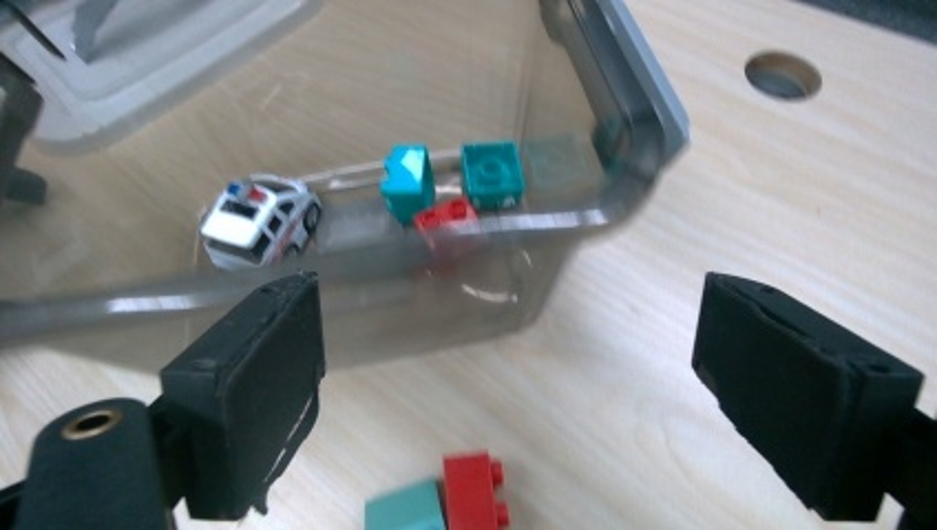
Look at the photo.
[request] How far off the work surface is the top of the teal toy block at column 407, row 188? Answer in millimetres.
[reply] 38 mm.
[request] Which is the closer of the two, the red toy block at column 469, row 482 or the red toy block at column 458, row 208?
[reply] The red toy block at column 469, row 482.
